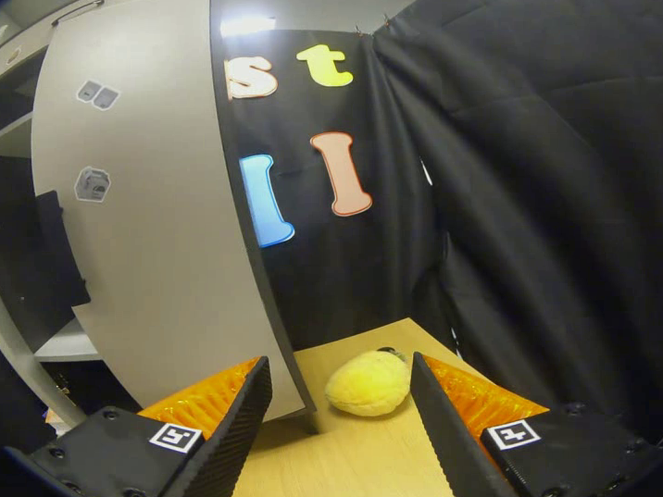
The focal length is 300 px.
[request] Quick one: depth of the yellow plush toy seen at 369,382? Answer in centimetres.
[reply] It's about 56.3 centimetres away.
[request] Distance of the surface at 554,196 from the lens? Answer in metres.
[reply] It's 0.566 metres away.
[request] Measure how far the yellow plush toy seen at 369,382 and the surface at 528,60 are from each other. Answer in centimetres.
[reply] Around 96.9 centimetres.
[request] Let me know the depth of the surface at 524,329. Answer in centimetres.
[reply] Roughly 73.3 centimetres from the viewpoint.
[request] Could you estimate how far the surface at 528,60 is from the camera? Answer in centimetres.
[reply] Its depth is about 47.1 centimetres.
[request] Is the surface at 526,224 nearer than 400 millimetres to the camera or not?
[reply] no
